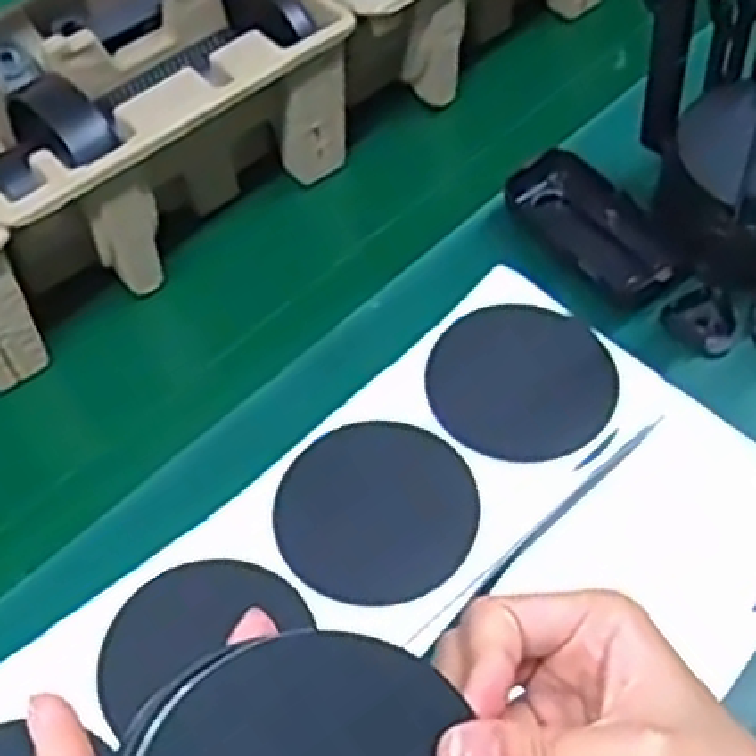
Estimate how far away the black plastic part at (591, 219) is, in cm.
63.5
